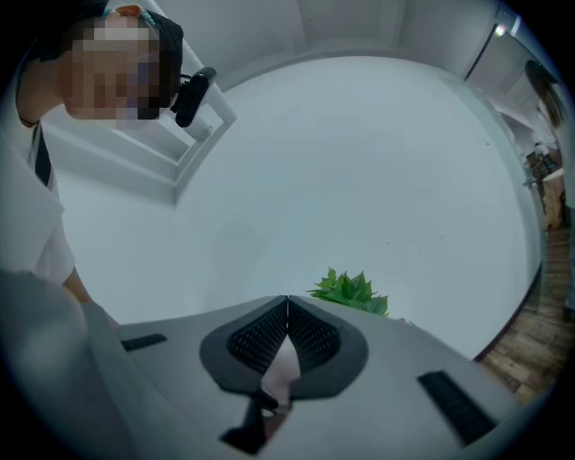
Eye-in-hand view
viewer distance to the point at (341, 170) ... 502 mm
more distant of the point at (171, 301) / the point at (348, 108) ... the point at (171, 301)
distance camera to the point at (359, 263) ... 449 mm
the point at (379, 229) z distance from camera ... 446 mm
foreground pick, the point at (238, 196) vs the point at (387, 208) ... the point at (387, 208)
point-to-point distance the point at (359, 263)–the point at (348, 108) ... 758 mm
true distance the point at (379, 229) to the point at (238, 196) ... 598 mm
